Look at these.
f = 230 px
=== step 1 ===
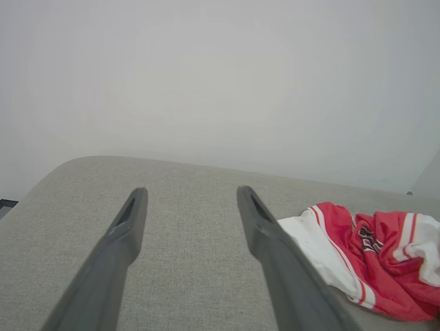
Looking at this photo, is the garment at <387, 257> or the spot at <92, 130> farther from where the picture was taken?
The spot at <92, 130>, by depth.
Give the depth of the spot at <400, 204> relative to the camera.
It's 492 millimeters away.
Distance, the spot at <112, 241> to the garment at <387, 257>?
Somewhere around 335 millimeters.
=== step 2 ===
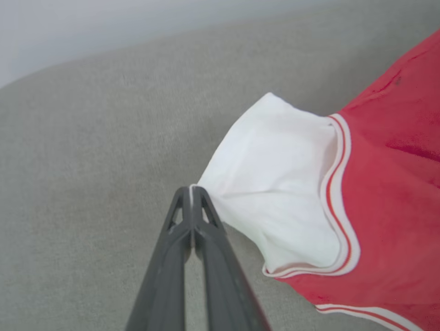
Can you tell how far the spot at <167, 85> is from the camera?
286 millimeters from the camera.
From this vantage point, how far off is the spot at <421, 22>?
It's 365 millimeters away.
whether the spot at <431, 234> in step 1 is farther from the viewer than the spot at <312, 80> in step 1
No
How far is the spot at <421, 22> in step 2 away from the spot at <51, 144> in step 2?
Just about 574 millimeters.
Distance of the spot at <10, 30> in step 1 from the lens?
It's 430 millimeters away.
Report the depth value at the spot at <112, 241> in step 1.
Its depth is about 73 millimeters.
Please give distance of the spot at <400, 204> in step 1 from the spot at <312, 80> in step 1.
My estimate is 331 millimeters.
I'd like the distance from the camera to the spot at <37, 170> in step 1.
Its depth is about 629 millimeters.
